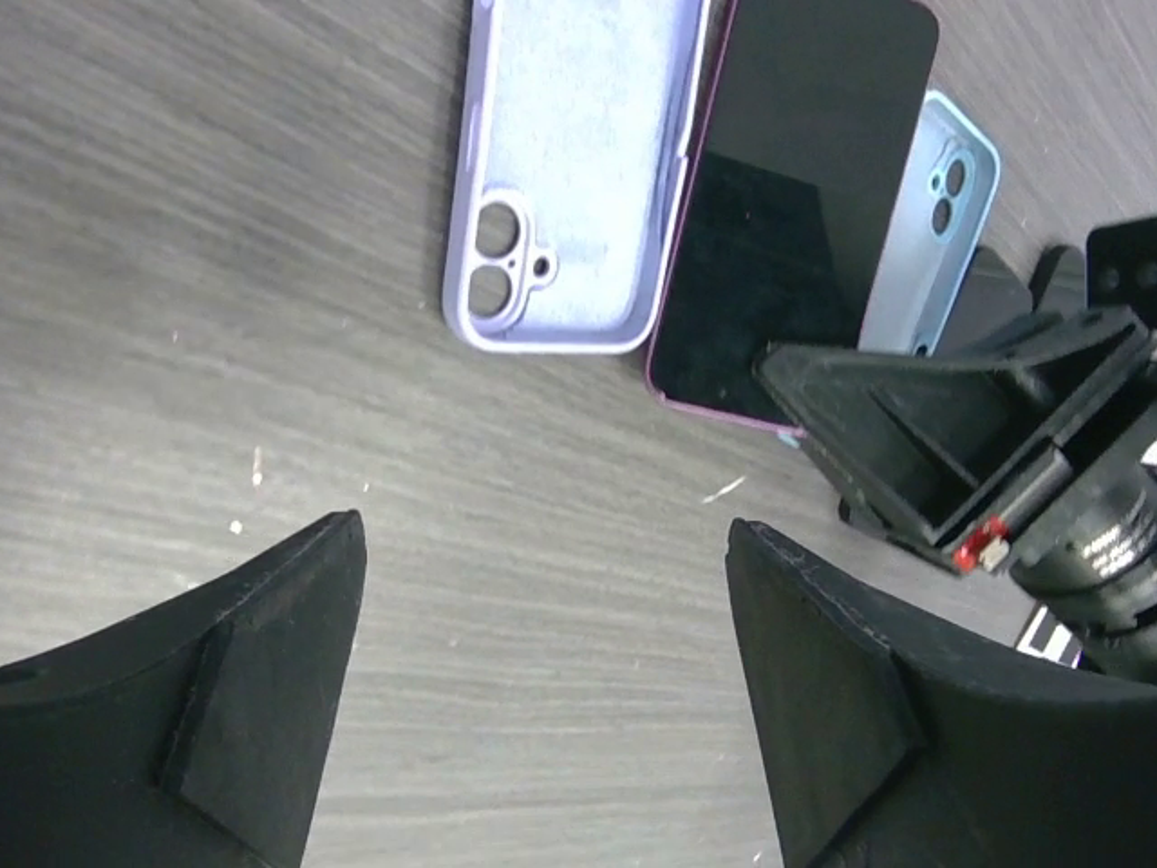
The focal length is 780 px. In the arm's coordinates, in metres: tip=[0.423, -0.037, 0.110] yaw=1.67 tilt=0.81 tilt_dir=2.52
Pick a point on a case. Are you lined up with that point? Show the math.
Case: pixel (581, 64)
Spot straight below the gripper: (359, 422)
Gap right in the picture ≈ 0.071 m
Gap up in the picture ≈ 0.098 m
Picture right, in the arm's axes = (cos(yaw), sin(yaw)) = (cos(1.67), sin(1.67)) = (-0.099, 0.995)
Picture up, in the arm's axes = (-sin(yaw), cos(yaw)) = (-0.995, -0.099)
Move = gap right × picture right + gap up × picture up = 0.071 × (-0.099, 0.995) + 0.098 × (-0.995, -0.099) = (-0.105, 0.061) m
New position = tip + move = (0.423, -0.037) + (-0.105, 0.061) = (0.318, 0.024) m
Length of the move = √((-0.105)² + 0.061²) = 0.121 m
Lined up (within 0.02 m)? 0.121 ≥ 0.02, so no
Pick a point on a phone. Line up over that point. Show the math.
Phone: pixel (819, 76)
Spot straight below the gripper: (359, 422)
Gap right in the picture ≈ 0.148 m
Gap up in the picture ≈ 0.099 m
Picture right, in the arm's axes = (cos(yaw), sin(yaw)) = (cos(1.67), sin(1.67)) = (-0.099, 0.995)
Picture up, in the arm's axes = (-sin(yaw), cos(yaw)) = (-0.995, -0.099)
Move = gap right × picture right + gap up × picture up = 0.148 × (-0.099, 0.995) + 0.099 × (-0.995, -0.099) = (-0.113, 0.137) m
New position = tip + move = (0.423, -0.037) + (-0.113, 0.137) = (0.310, 0.100) m
Length of the move = √((-0.113)² + 0.137²) = 0.178 m
Lined up to begin with (within 0.02 m)? 0.178 ≥ 0.02, so no
